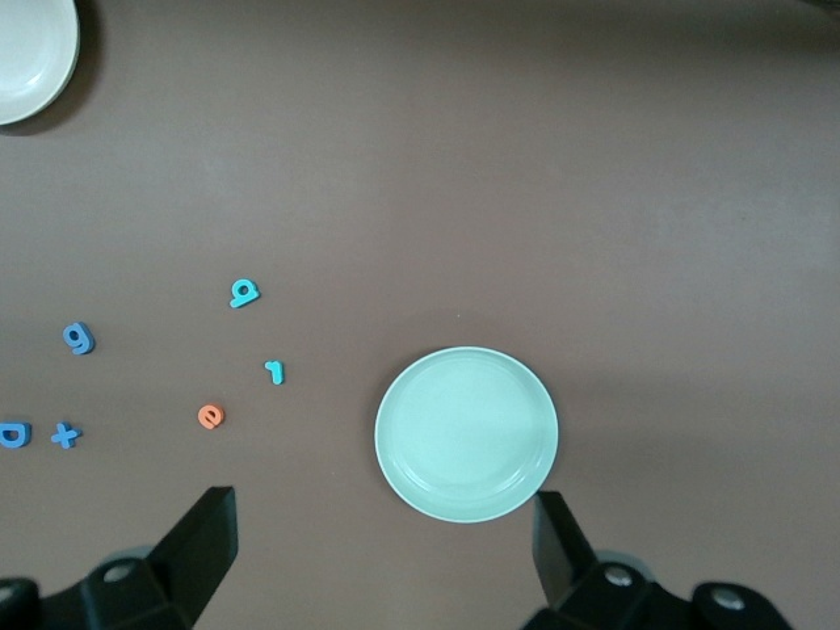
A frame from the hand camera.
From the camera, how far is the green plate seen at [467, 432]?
about 56.8 cm
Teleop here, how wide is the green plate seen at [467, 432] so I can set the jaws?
about 19.8 cm
